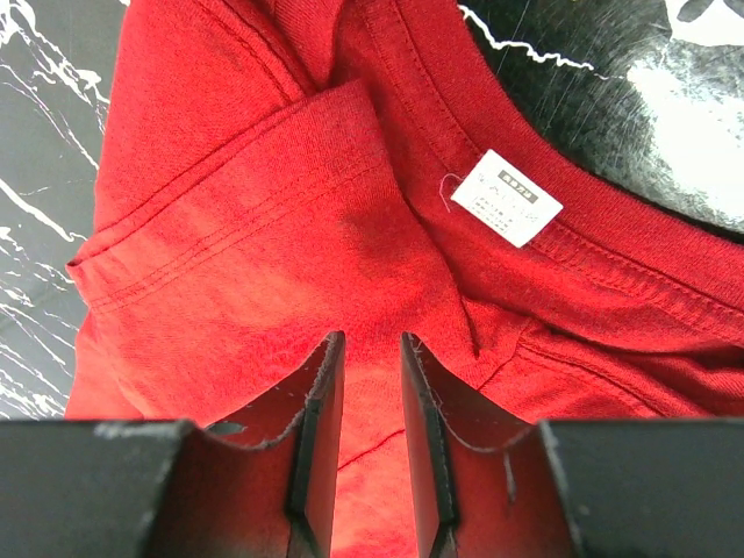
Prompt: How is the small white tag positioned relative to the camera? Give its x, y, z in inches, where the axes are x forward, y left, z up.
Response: (5.1, -1.3, 1.0)

